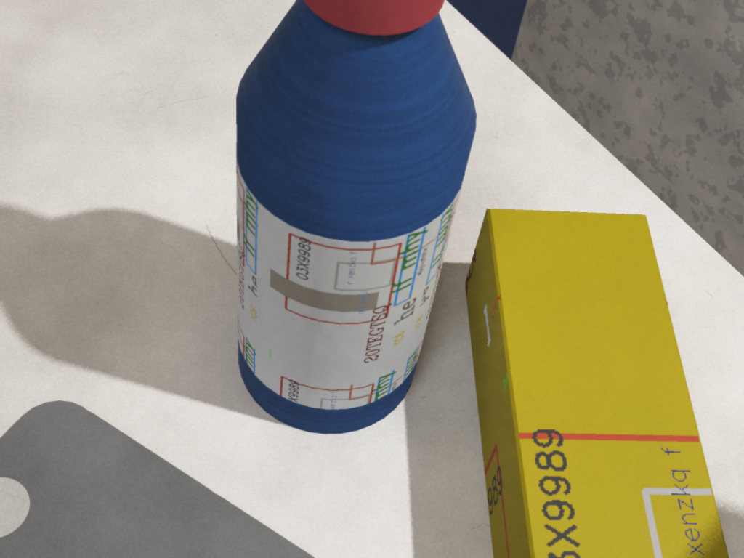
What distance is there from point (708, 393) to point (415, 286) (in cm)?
12.3

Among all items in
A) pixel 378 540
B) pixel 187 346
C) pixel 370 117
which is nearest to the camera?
pixel 370 117

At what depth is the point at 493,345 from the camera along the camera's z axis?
29.6 cm

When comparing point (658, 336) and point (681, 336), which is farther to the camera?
point (681, 336)

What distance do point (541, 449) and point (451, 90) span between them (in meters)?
0.097

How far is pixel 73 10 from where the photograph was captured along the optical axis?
1.325 feet

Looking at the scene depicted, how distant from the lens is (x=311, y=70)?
21.1 cm

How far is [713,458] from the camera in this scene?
31.4cm

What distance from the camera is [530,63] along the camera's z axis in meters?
0.726

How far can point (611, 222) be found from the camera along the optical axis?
0.312 meters

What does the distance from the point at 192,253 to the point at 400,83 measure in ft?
0.485

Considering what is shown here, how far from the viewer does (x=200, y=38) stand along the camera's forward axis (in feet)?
1.317

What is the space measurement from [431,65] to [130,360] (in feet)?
0.486

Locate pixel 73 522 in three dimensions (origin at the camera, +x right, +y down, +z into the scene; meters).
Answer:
(-0.081, 0.066, 0.282)

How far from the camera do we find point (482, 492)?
0.300 metres

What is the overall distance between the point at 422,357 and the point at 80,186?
13.0cm

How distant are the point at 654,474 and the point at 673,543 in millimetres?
18

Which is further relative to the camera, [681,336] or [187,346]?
[681,336]

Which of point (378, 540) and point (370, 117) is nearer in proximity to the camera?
point (370, 117)

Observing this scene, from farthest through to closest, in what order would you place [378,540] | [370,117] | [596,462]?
[378,540]
[596,462]
[370,117]

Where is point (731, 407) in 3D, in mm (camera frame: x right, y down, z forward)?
(112, 40, 326)

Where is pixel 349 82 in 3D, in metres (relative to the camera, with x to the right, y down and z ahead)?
(-0.005, -0.039, 0.209)

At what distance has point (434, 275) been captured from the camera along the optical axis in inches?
10.46
